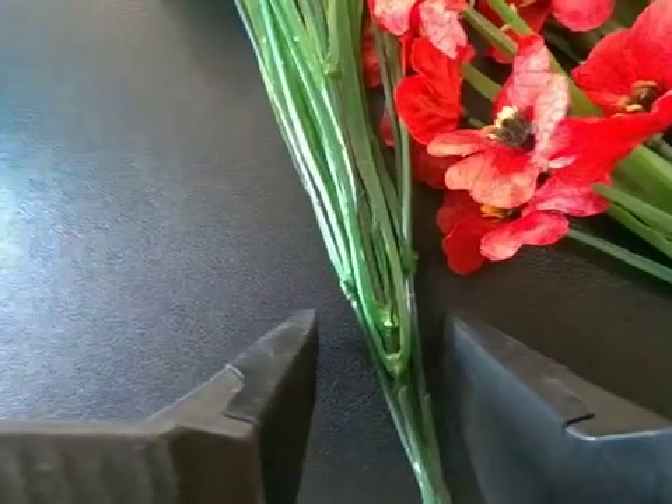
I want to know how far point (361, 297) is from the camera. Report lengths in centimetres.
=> approximately 9.3 cm
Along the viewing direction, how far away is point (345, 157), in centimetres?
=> approximately 9.4 cm
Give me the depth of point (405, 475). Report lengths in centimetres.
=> approximately 9.3 cm
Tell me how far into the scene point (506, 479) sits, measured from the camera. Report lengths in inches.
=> approximately 2.9 in
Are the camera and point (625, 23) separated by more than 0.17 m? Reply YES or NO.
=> NO
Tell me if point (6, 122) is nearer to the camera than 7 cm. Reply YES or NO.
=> NO
